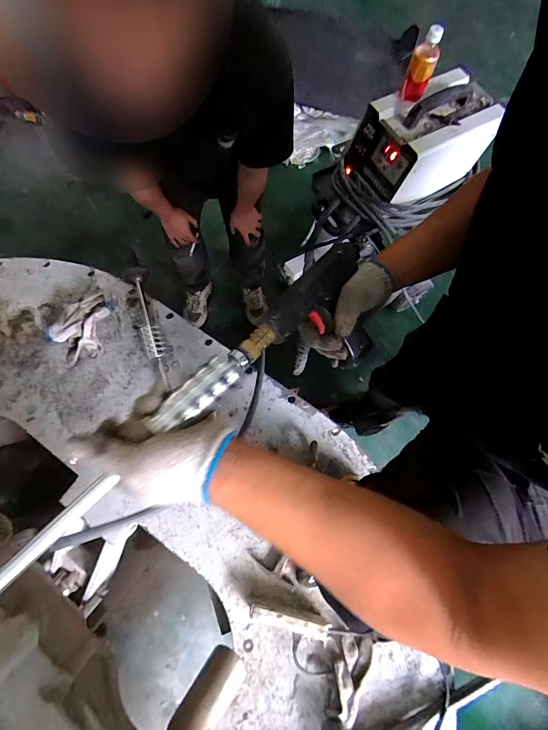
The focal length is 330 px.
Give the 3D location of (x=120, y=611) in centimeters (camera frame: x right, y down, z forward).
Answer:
(-57.6, 92.5, 123.6)

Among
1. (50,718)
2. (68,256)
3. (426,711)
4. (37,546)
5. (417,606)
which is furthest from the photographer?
(68,256)

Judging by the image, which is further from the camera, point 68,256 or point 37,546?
point 68,256

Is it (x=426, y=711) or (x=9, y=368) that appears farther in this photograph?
(x=9, y=368)

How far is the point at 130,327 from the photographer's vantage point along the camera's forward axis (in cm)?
96.1

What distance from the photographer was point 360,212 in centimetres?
92.9

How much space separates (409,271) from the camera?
47.7 cm

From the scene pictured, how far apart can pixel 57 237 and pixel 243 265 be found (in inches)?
50.39

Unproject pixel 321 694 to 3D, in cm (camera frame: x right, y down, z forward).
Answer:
(10.4, 73.3, 73.2)

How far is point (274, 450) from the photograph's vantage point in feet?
2.910

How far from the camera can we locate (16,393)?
90.3 centimetres

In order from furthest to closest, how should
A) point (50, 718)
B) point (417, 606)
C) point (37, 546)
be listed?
point (50, 718), point (37, 546), point (417, 606)

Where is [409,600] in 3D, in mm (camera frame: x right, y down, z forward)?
(104, 180, 252)

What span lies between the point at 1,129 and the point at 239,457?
232.4cm

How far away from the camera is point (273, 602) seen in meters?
0.767

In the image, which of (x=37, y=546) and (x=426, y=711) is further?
(x=426, y=711)

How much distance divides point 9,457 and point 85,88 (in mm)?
1359

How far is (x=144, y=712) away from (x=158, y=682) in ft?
0.278

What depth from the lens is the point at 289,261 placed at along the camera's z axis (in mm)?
1439

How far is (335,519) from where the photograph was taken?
0.281 meters

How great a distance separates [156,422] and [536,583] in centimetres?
32.7

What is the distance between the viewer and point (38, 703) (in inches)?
14.88

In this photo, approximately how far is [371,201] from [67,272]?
0.923 m
